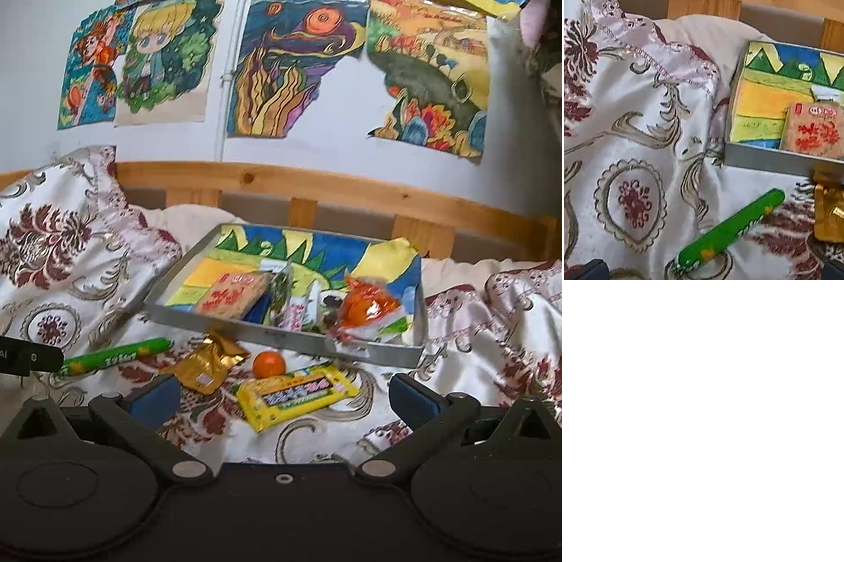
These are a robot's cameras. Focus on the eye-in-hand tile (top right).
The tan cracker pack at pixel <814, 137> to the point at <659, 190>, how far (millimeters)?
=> 192mm.
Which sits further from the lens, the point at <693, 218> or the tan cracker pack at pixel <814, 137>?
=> The tan cracker pack at pixel <814, 137>.
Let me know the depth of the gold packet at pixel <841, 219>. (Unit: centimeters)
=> 27.7cm.
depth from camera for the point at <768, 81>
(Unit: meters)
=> 0.491m.
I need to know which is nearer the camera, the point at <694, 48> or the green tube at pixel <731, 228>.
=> The green tube at pixel <731, 228>.
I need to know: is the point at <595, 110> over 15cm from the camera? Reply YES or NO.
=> YES.
